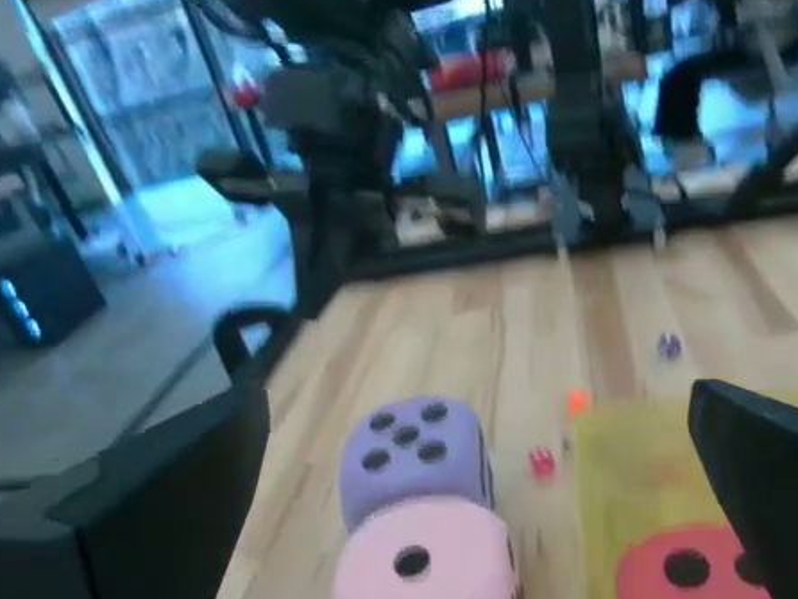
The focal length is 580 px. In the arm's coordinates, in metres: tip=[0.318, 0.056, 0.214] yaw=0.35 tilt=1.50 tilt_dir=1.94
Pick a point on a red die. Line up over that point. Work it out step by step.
Red die: at (686, 574)
Spot straight below the gripper: below the picture
Offset right in the picture ≈ 0.053 m
Offset up in the picture ≈ 0.070 m
Picture right, in the arm's axes = (cos(yaw), sin(yaw)) = (cos(0.35), sin(0.35)) = (0.939, 0.343)
Picture up, in the arm's axes = (-sin(yaw), cos(yaw)) = (-0.343, 0.939)
Move = offset right × picture right + offset up × picture up = 0.053 × (0.939, 0.343) + 0.070 × (-0.343, 0.939) = (0.026, 0.084) m
New position = tip + move = (0.318, 0.056) + (0.026, 0.084) = (0.344, 0.140) m
Distance to move = √(0.026² + 0.084²) = 0.088 m
Lined up before the move (within 0.02 m)? 0.088 ≥ 0.02, so no
